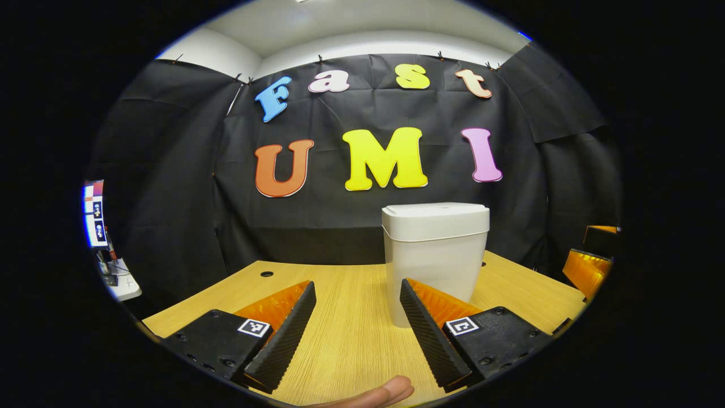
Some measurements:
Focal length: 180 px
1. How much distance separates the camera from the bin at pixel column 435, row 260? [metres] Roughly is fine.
0.24 m
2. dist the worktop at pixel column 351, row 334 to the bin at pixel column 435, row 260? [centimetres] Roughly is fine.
22 cm
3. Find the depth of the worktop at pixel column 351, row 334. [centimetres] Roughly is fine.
27 cm
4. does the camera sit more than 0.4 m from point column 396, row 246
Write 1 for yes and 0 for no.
0
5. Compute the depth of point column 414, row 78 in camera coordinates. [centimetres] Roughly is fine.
68 cm
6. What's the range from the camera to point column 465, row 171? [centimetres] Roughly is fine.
64 cm
